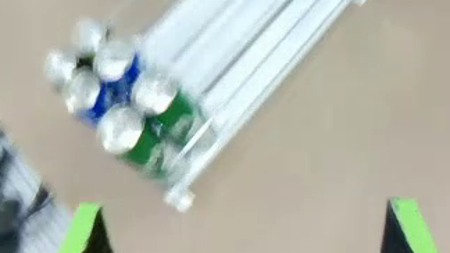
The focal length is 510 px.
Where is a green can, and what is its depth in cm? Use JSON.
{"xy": [171, 116], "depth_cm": 51.4}
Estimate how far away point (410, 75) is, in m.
0.599
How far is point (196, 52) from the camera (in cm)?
69.2
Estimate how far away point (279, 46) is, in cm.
66.3
